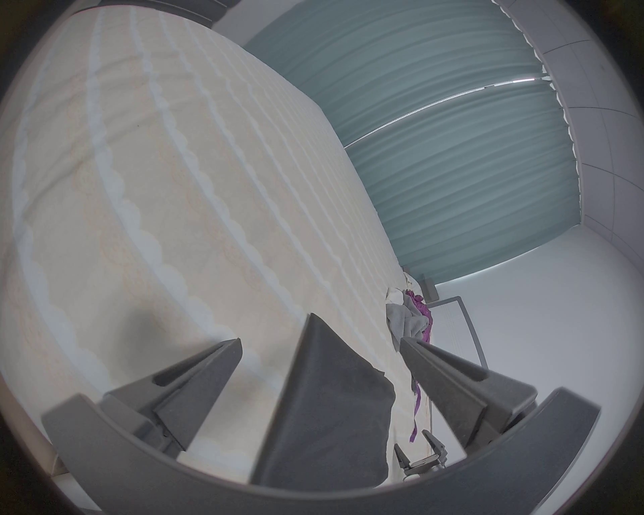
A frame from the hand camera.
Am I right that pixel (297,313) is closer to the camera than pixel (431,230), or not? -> Yes
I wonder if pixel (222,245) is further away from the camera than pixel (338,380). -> No
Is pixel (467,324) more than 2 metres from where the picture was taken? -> No
